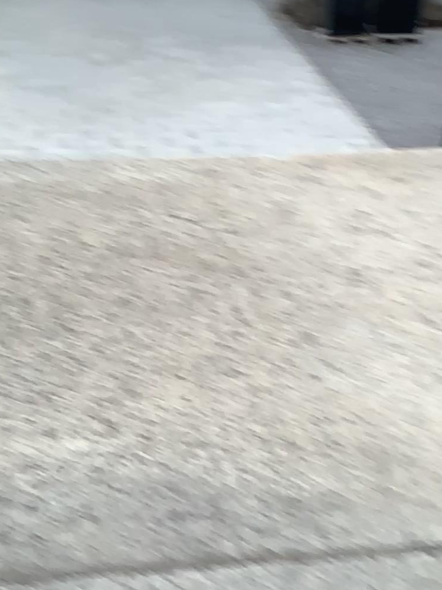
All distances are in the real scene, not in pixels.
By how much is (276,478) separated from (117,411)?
1.53ft

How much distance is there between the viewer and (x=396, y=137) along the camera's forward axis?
14.5 ft

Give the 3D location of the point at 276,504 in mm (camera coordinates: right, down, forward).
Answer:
(126, 473, 2101)

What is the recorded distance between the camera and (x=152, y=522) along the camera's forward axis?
80.3 inches

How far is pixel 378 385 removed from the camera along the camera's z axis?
99.8 inches

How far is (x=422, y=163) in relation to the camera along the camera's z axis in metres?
4.01

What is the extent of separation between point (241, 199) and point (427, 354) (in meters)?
1.23

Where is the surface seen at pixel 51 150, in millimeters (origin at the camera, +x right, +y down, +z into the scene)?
(-726, -616, 4009)

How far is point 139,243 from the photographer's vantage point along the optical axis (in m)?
3.28

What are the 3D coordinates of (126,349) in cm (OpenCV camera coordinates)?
(-27, 16, 266)

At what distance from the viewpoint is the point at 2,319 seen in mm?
2790

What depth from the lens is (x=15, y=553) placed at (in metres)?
1.94

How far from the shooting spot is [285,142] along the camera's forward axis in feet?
13.6

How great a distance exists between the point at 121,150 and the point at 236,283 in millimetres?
1254

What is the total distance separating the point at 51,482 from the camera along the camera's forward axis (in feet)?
7.02
